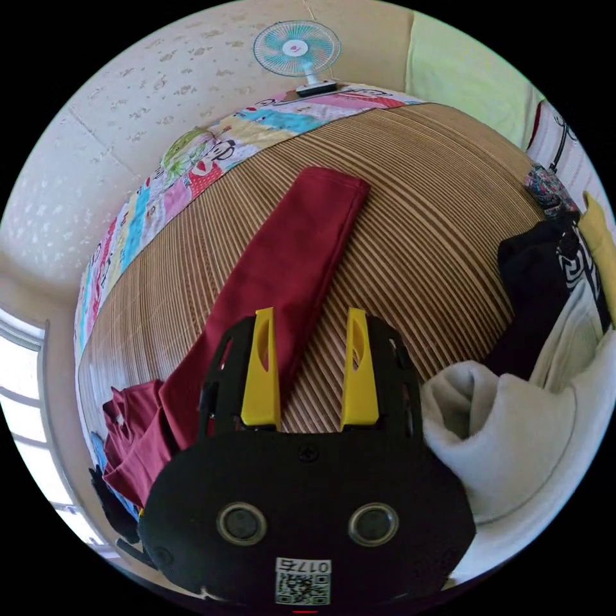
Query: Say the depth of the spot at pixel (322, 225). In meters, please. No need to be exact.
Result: 0.23 m
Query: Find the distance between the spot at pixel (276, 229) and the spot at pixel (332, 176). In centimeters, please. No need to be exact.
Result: 13 cm
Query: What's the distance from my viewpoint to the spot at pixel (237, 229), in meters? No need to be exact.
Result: 0.28 m
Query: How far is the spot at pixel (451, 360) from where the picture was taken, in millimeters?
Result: 156 mm
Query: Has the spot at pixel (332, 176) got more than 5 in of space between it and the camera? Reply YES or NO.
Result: YES
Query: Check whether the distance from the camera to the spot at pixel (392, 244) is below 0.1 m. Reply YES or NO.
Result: NO
